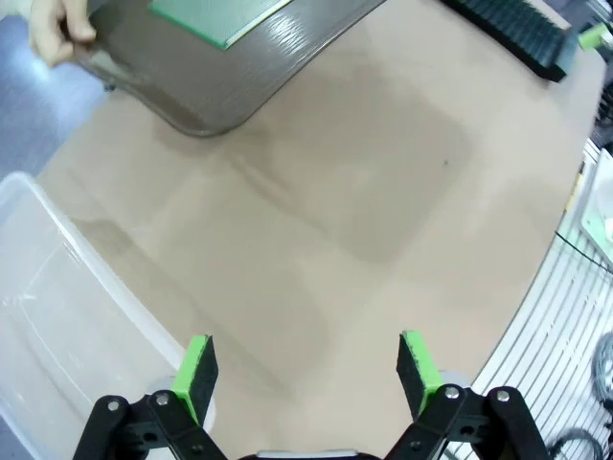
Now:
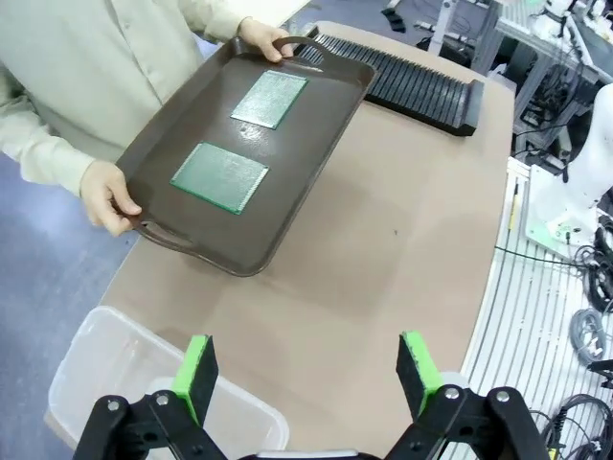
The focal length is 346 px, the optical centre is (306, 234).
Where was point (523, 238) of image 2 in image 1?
[577, 226]
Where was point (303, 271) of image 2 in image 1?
[309, 179]
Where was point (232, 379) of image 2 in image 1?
[173, 309]
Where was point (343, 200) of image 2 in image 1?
[388, 101]
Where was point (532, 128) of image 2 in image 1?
hidden
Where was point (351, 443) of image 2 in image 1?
[313, 436]
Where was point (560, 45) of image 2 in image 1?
out of view
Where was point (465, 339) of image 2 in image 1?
[498, 334]
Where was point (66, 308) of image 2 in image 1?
hidden
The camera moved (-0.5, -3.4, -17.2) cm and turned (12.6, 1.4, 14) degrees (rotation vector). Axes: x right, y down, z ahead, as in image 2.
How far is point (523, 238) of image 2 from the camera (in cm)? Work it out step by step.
Same point in image 1: (577, 226)
Lens distortion: too large to triangulate
Estimated depth ≈ 73.5 cm
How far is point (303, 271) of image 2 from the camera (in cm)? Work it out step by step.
Same point in image 1: (309, 179)
Lens distortion: small
Without the rotation = (309, 179) rotated by (-12.6, -1.4, -14) degrees = (297, 257)
Disparity in y = 257 − 271 = -14 px
Pixels from centre = 257 − 234 = 23 px
Depth = (focal length × move down − pixels from centre × move ahead) ÷ disparity = (346 × (-3.4) − 23 × (-17.2)) ÷ (-14) = (-1176.4 − (-395.6)) ÷ (-14) = -780.8 ÷ (-14) = 55.8 cm
